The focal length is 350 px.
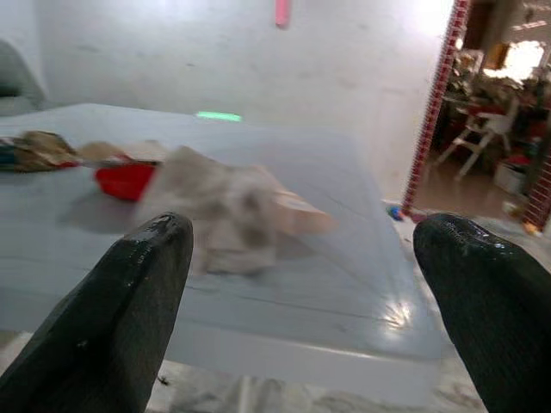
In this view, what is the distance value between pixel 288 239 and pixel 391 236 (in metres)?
0.107

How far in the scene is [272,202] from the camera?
290 millimetres

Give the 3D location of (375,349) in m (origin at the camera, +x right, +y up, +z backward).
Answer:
(0.057, -0.083, -0.196)

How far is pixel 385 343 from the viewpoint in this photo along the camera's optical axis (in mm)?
200

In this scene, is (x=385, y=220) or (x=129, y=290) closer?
(x=129, y=290)

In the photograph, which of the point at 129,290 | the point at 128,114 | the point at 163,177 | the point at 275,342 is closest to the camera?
the point at 129,290

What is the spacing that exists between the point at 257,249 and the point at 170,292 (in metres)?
0.183

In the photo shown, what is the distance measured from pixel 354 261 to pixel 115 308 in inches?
9.40

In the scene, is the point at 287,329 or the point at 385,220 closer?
the point at 287,329

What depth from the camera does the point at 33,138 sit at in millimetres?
454

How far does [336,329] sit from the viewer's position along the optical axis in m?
0.207

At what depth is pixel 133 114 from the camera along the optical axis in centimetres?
93.4

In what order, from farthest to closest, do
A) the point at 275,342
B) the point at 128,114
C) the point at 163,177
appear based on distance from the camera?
the point at 128,114
the point at 163,177
the point at 275,342

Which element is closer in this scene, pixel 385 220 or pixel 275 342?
pixel 275 342

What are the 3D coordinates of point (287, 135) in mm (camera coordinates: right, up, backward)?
(29, 164, -844)

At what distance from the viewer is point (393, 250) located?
0.998 feet

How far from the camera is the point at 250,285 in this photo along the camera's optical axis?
0.235 m

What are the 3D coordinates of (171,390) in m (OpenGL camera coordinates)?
(-0.288, -0.523, -0.970)

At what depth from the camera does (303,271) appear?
255 millimetres

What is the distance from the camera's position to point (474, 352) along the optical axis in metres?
0.076
